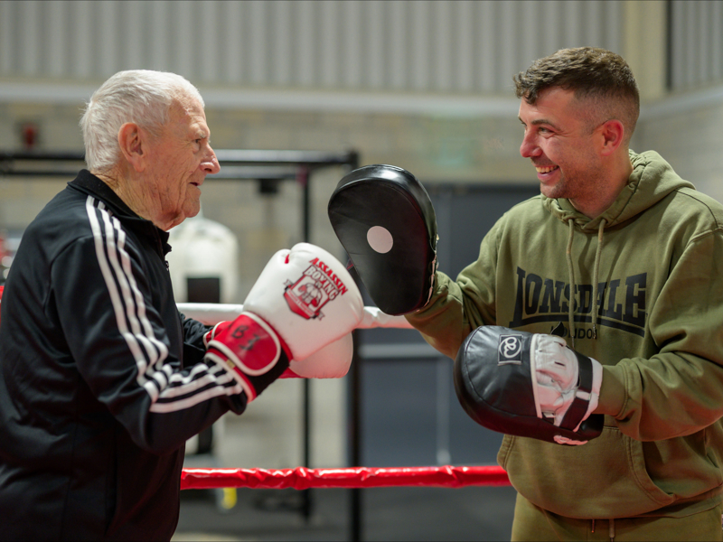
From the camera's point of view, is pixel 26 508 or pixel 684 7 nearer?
pixel 26 508

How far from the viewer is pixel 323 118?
468 cm

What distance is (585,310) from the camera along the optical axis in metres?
1.30

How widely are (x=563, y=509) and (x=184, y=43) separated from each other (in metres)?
4.11

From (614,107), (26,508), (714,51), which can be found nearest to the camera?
(26,508)

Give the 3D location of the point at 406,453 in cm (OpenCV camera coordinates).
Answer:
(32, 130, 477)

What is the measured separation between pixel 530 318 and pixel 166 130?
0.79 metres

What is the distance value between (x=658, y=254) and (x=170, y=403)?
34.6 inches

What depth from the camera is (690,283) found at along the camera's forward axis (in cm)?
115

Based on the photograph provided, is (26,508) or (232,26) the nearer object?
(26,508)

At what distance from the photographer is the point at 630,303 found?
1.24 metres

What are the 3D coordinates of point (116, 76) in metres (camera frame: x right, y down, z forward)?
(-0.41, -0.33, 1.12)

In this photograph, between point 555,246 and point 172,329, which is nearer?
point 172,329

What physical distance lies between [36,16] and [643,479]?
4.59 metres

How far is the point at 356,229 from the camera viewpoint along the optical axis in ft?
4.21

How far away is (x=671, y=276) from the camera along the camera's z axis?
1156 mm

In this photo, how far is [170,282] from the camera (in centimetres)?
114

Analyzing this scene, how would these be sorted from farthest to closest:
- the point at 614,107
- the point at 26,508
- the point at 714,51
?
the point at 714,51 > the point at 614,107 > the point at 26,508

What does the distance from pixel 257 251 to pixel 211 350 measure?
3.62m

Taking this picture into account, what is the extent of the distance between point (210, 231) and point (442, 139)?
188 cm

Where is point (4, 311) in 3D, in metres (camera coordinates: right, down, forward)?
(-0.56, 0.06, 1.04)

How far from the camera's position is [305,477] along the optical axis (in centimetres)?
163

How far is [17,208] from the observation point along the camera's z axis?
14.1 ft
